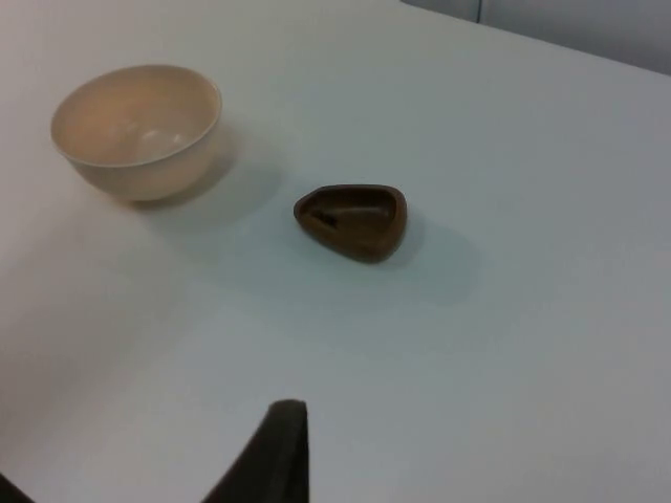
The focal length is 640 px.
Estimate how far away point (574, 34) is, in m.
0.728
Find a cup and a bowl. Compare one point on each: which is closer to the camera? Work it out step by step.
Cup: at (356, 240), depth ≈ 50.5 cm
Bowl: at (136, 126), depth ≈ 61.7 cm
Depths: 50.5 < 61.7
Closer to the camera: cup
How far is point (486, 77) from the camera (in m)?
0.684
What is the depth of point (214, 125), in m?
0.535
